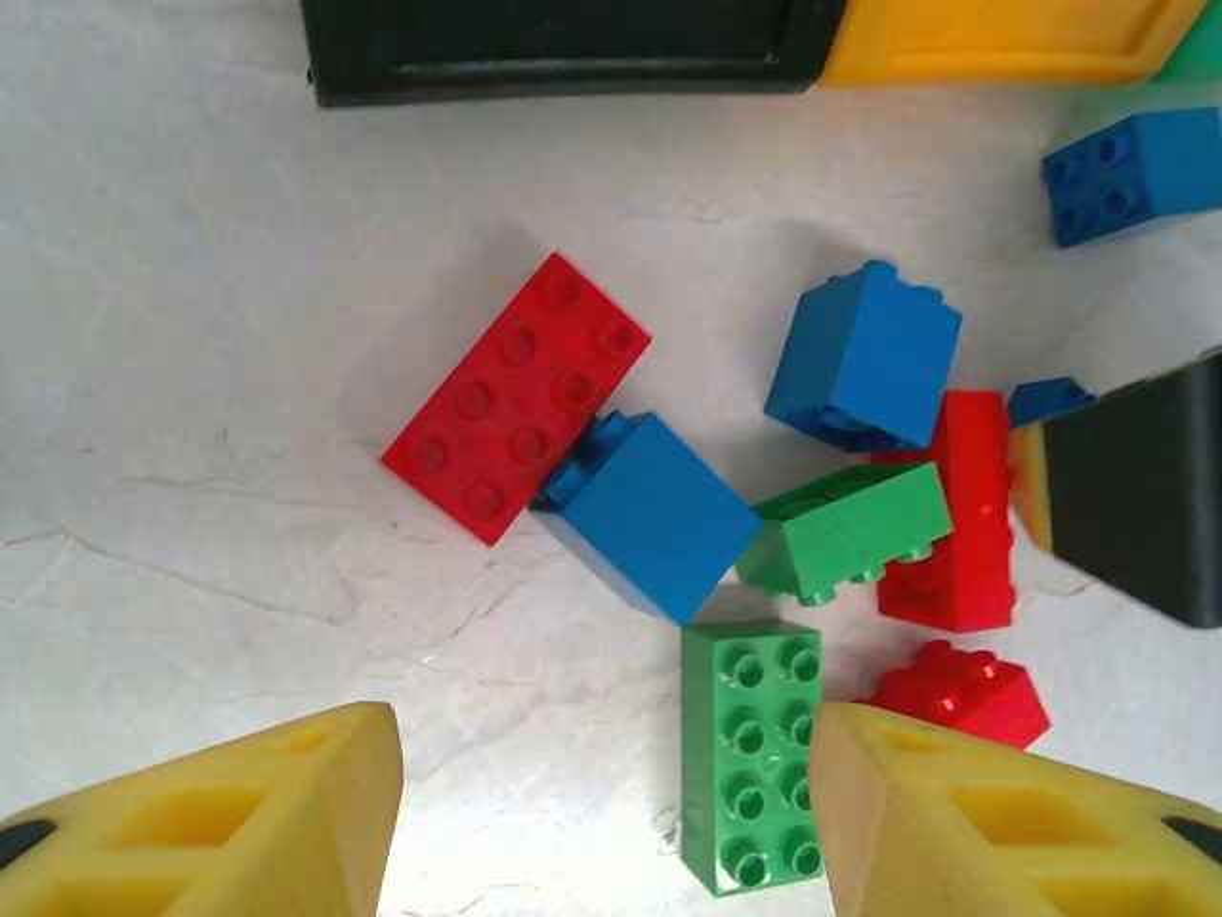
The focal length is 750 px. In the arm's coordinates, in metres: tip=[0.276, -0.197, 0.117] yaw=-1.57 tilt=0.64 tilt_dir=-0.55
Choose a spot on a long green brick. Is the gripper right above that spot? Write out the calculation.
Long green brick: pixel (753, 677)
Where the gripper would land: (460, 636)
Gap right in the picture ≈ 0.068 m
Gap up in the picture ≈ -0.011 m
Picture right, in the arm's axes = (cos(yaw), sin(yaw)) = (cos(-1.57), sin(-1.57)) = (0.001, -1.000)
Picture up, in the arm's axes = (-sin(yaw), cos(yaw)) = (1.000, 0.001)
Move = gap right × picture right + gap up × picture up = 0.068 × (0.001, -1.000) + (-0.011) × (1.000, 0.001) = (-0.011, -0.068) m
Target = tip + move = (0.276, -0.197) + (-0.011, -0.068) = (0.265, -0.265) m
Length of the move = √((-0.011)² + (-0.068)²) = 0.069 m
Lined up (within 0.02 m)? 0.069 ≥ 0.02, so no
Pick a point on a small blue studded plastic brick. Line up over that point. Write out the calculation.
Small blue studded plastic brick: pixel (1152, 167)
Where the gripper would land: (460, 636)
Gap right in the picture ≈ 0.197 m
Gap up in the picture ≈ 0.131 m
Picture right, in the arm's axes = (cos(yaw), sin(yaw)) = (cos(-1.57), sin(-1.57)) = (0.001, -1.000)
Picture up, in the arm's axes = (-sin(yaw), cos(yaw)) = (1.000, 0.001)
Move = gap right × picture right + gap up × picture up = 0.197 × (0.001, -1.000) + 0.131 × (1.000, 0.001) = (0.131, -0.197) m
Target = tip + move = (0.276, -0.197) + (0.131, -0.197) = (0.407, -0.394) m
Length of the move = √(0.131² + (-0.197)²) = 0.237 m
Lined up before moving (within 0.02 m)? 0.237 ≥ 0.02, so no
